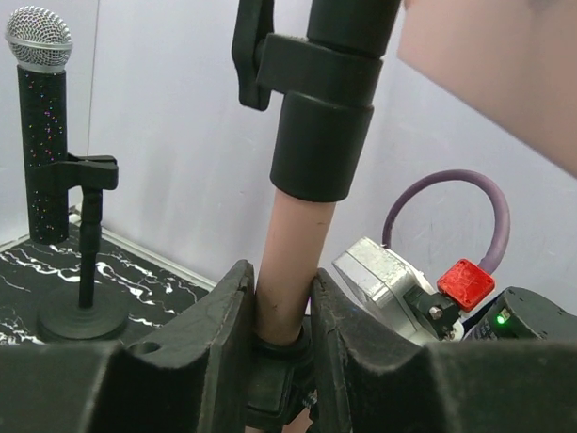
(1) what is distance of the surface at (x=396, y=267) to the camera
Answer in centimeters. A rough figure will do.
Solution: 19 centimeters or so.
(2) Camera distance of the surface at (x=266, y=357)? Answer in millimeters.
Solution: The surface at (x=266, y=357) sits about 130 millimeters away.
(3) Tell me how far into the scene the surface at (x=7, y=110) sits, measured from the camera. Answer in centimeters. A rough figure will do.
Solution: Roughly 54 centimeters.
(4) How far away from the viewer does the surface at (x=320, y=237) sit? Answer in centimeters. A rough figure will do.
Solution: Somewhere near 12 centimeters.
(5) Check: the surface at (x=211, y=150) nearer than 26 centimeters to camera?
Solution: nope
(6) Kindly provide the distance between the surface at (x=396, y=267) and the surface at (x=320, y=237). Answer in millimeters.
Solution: Close to 84 millimeters.
